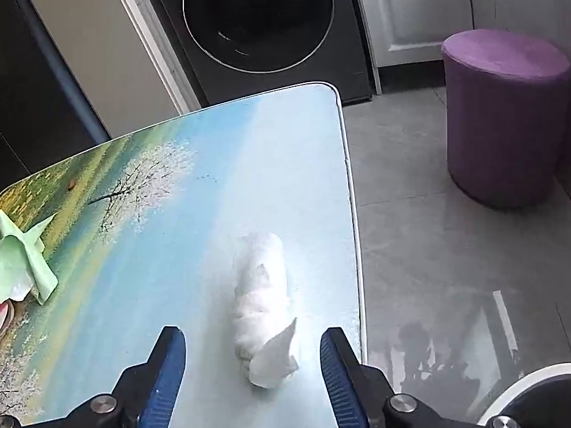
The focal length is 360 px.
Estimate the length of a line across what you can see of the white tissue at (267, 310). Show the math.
True size: about 2.6 cm
Edges: (234, 312), (289, 310)
Size in the image = sqrt((289 - 234)^2 + (312 - 310)^2) = 55 px
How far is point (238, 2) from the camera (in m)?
0.924
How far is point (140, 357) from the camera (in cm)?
19.2
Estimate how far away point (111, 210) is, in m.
0.311
